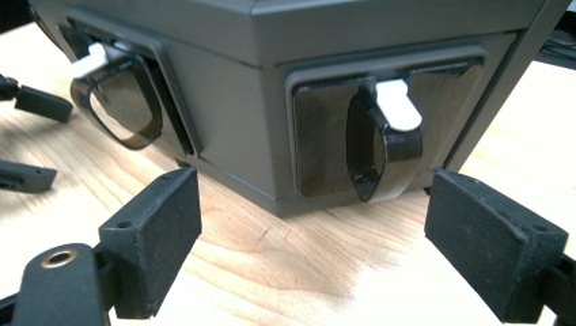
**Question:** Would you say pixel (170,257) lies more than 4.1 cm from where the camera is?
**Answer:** yep

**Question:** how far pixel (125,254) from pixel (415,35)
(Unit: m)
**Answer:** 0.12

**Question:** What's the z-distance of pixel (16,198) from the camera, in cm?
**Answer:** 22

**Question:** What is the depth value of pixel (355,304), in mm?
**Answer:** 164

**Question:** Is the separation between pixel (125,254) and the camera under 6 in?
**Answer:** yep

